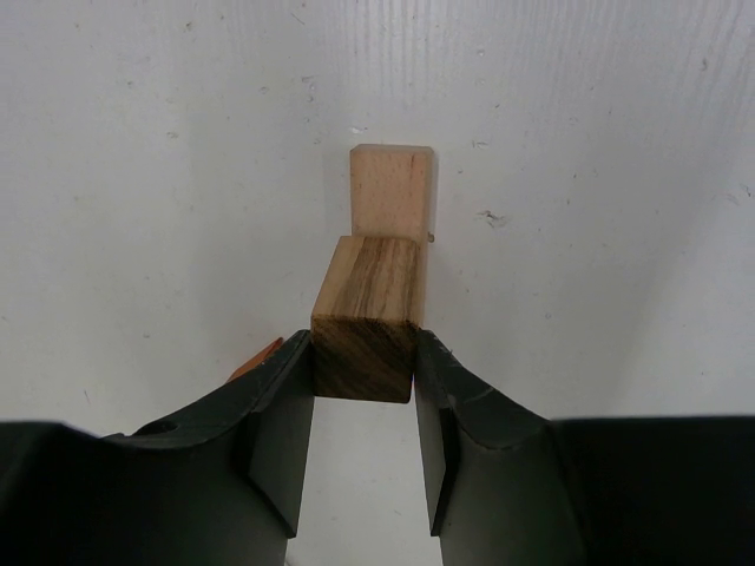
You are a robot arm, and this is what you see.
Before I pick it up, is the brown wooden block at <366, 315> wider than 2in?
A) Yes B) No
B) No
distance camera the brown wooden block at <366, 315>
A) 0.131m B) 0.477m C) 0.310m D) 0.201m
A) 0.131m
